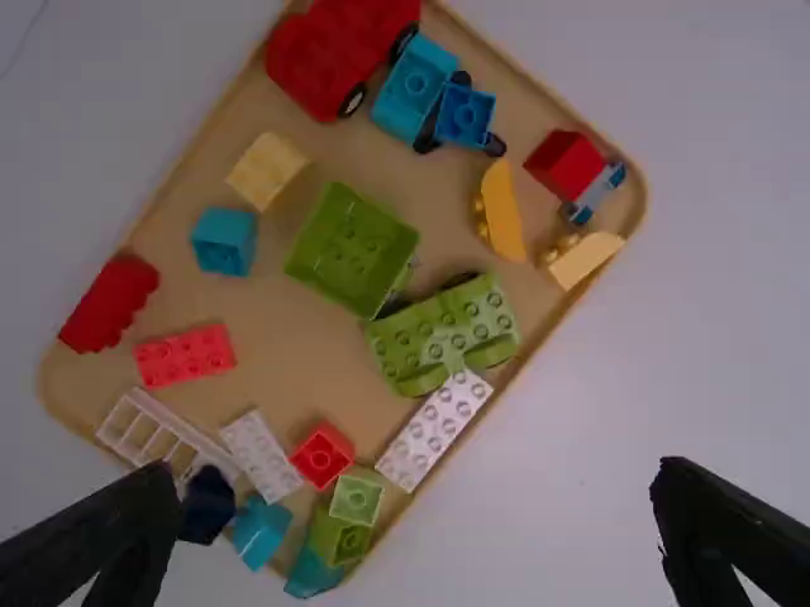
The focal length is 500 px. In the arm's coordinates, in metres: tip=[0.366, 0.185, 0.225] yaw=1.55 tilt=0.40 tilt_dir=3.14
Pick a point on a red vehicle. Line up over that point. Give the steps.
Red vehicle: pixel (332, 56)
Where the gripper would land: (421, 340)
Gap right in the picture ≈ -0.052 m
Gap up in the picture ≈ 0.175 m
Picture right, in the arm's axes = (cos(yaw), sin(yaw)) = (cos(1.55), sin(1.55)) = (0.021, 1.000)
Picture up, in the arm's axes = (-sin(yaw), cos(yaw)) = (-1.000, 0.021)
Move = gap right * picture right + gap up * picture up = -0.052 * (0.021, 1.000) + 0.175 * (-1.000, 0.021) = (-0.176, -0.048) m
Target = tip + move = (0.366, 0.185) + (-0.176, -0.048) = (0.190, 0.137) m
Distance to move = sqrt((-0.176)^2 + (-0.048)^2) = 0.182 m
Lined up before moving (within 0.02 m)? 0.182 >= 0.02, so no
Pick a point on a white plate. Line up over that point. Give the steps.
White plate: pixel (434, 426)
Where the gripper would land: (421, 340)
Gap right in the picture ≈ 0.009 m
Gap up in the picture ≈ -0.062 m
Picture right, in the arm's axes = (cos(yaw), sin(yaw)) = (cos(1.55), sin(1.55)) = (0.021, 1.000)
Picture up, in the arm's axes = (-sin(yaw), cos(yaw)) = (-1.000, 0.021)
Move = gap right * picture right + gap up * picture up = 0.009 * (0.021, 1.000) + (-0.062) * (-1.000, 0.021) = (0.062, 0.008) m
Target = tip + move = (0.366, 0.185) + (0.062, 0.008) = (0.428, 0.193) m
Distance to move = sqrt(0.062^2 + 0.008^2) = 0.063 m
Lined up before moving (within 0.02 m)? 0.063 >= 0.02, so no
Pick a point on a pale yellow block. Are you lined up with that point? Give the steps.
Pale yellow block: pixel (266, 170)
Where the gripper would land: (421, 340)
Gap right in the picture ≈ -0.096 m
Gap up in the picture ≈ 0.110 m
Picture right, in the arm's axes = (cos(yaw), sin(yaw)) = (cos(1.55), sin(1.55)) = (0.021, 1.000)
Picture up, in the arm's axes = (-sin(yaw), cos(yaw)) = (-1.000, 0.021)
Move = gap right * picture right + gap up * picture up = -0.096 * (0.021, 1.000) + 0.110 * (-1.000, 0.021) = (-0.112, -0.094) m
Target = tip + move = (0.366, 0.185) + (-0.112, -0.094) = (0.254, 0.091) m
Distance to move = sqrt((-0.112)^2 + (-0.094)^2) = 0.146 m
Lined up (within 0.02 m)? 0.146 >= 0.02, so no
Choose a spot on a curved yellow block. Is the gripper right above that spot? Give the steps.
Curved yellow block: pixel (500, 216)
Where the gripper would land: (421, 340)
Gap right in the picture ≈ 0.049 m
Gap up in the picture ≈ 0.078 m
Picture right, in the arm's axes = (cos(yaw), sin(yaw)) = (cos(1.55), sin(1.55)) = (0.021, 1.000)
Picture up, in the arm's axes = (-sin(yaw), cos(yaw)) = (-1.000, 0.021)
Move = gap right * picture right + gap up * picture up = 0.049 * (0.021, 1.000) + 0.078 * (-1.000, 0.021) = (-0.077, 0.051) m
Target = tip + move = (0.366, 0.185) + (-0.077, 0.051) = (0.289, 0.236) m
Distance to move = sqrt((-0.077)^2 + 0.051^2) = 0.092 m
Lined up (within 0.02 m)? 0.092 >= 0.02, so no
